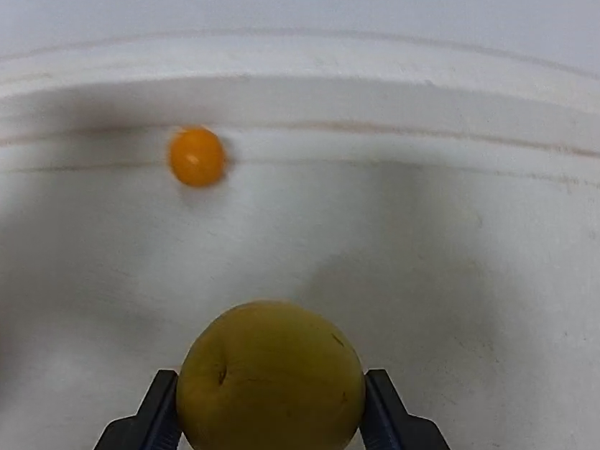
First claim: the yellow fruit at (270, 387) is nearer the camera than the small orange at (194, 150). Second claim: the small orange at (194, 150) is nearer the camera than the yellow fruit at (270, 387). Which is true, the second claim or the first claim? The first claim
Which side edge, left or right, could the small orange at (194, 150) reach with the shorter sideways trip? Left
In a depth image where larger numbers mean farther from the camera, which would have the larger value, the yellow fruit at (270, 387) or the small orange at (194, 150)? The small orange
